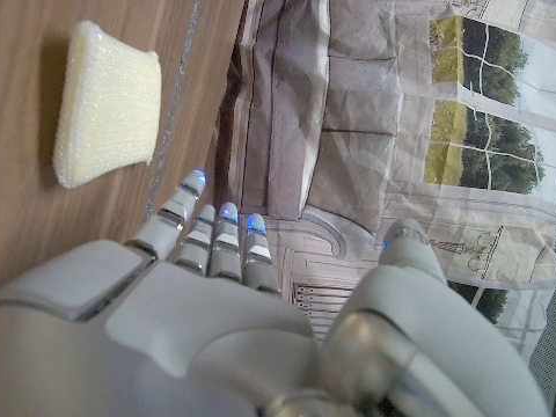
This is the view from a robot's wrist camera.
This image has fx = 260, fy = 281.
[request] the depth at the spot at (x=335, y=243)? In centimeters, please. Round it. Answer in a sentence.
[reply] Looking through the camera, the spot at (x=335, y=243) is about 57 centimeters away.
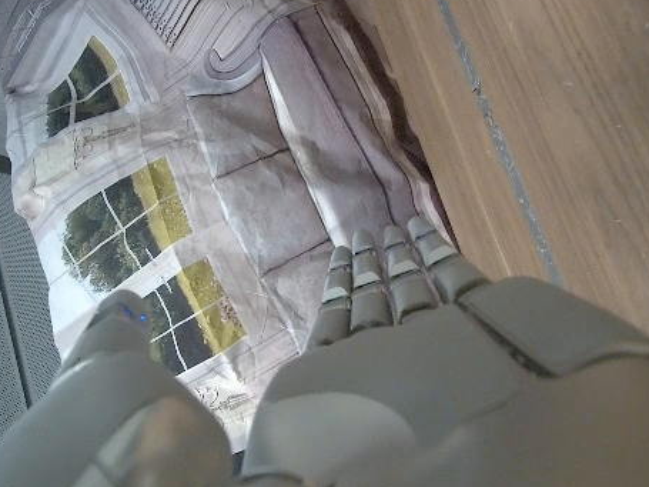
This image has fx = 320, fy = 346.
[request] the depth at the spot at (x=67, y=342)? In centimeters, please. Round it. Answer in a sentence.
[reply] Looking through the camera, the spot at (x=67, y=342) is about 65 centimeters away.
